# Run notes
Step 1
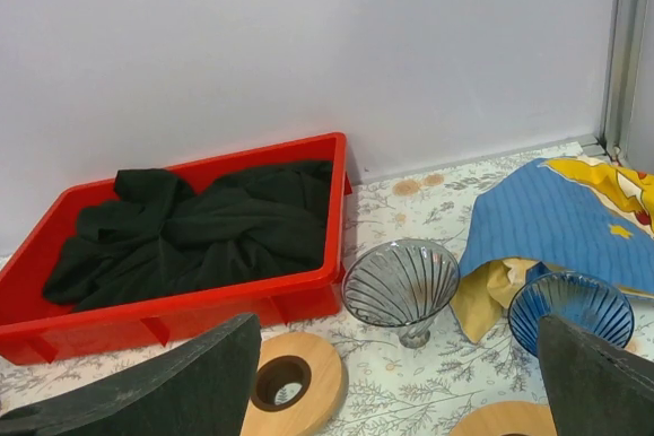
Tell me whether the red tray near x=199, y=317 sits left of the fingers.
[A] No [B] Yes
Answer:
B
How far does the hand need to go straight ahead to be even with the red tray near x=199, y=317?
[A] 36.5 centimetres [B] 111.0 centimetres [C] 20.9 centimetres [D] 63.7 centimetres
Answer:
C
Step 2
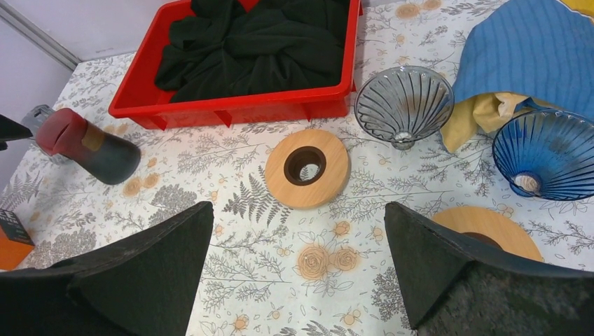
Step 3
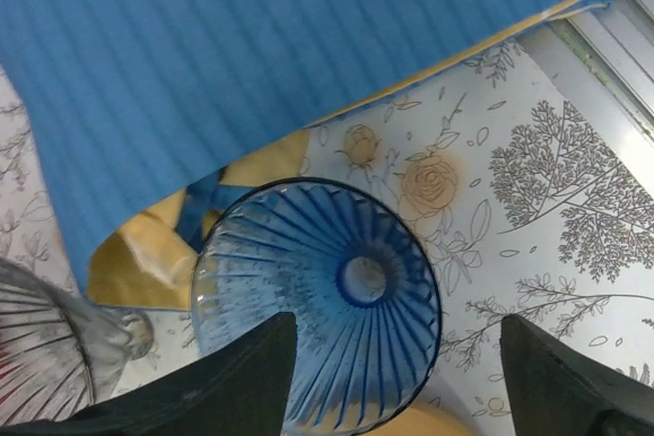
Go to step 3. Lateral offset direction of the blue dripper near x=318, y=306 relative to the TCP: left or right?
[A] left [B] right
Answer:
A
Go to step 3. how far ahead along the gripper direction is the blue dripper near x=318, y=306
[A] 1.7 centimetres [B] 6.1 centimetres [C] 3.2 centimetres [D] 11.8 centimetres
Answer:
B
